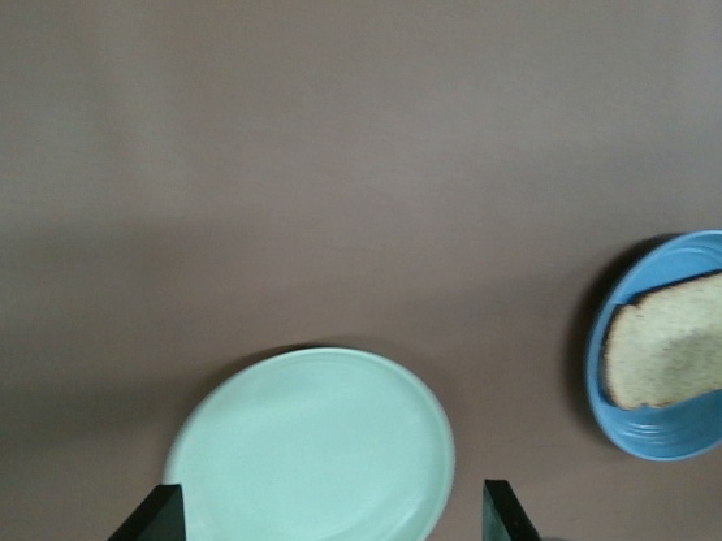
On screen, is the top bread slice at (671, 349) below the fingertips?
no
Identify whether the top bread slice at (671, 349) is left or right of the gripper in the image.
right
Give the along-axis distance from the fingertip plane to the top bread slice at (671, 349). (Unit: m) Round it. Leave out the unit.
0.25
